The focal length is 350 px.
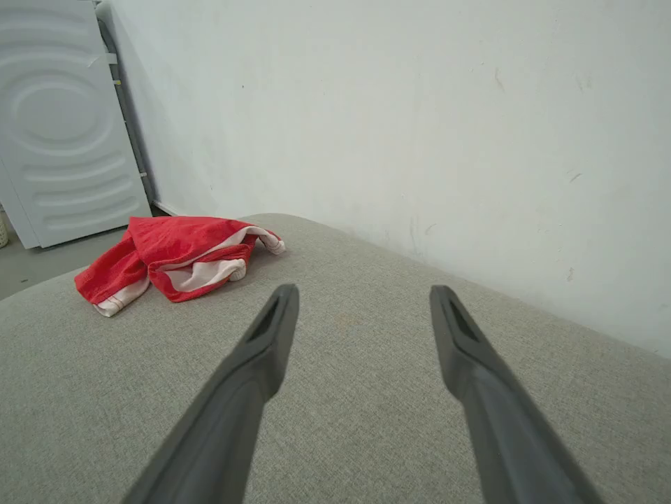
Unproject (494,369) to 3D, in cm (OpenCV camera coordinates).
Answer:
(3.5, 2.6, 7.4)

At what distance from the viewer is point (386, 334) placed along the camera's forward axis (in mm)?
313

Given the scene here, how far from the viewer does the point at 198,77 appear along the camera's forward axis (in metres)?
1.000

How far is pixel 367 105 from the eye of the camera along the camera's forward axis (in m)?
0.590

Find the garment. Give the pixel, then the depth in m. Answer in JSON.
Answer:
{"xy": [168, 260], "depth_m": 0.376}

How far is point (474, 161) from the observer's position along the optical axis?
482 mm

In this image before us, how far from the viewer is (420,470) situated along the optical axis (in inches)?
7.92

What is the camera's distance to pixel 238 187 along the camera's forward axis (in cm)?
105.1

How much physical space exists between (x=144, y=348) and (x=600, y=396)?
37.8 centimetres

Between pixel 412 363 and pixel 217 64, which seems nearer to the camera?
pixel 412 363

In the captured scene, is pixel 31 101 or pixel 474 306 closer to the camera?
pixel 474 306

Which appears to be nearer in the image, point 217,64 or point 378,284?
point 378,284

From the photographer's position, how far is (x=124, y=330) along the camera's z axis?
34.3 centimetres

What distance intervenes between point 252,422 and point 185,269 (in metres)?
0.343

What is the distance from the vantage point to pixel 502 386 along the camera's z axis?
0.229 ft

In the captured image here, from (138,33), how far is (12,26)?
0.391 meters

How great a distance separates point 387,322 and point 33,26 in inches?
63.04

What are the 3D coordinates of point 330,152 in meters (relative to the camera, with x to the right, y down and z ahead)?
(-0.011, -0.200, 0.702)
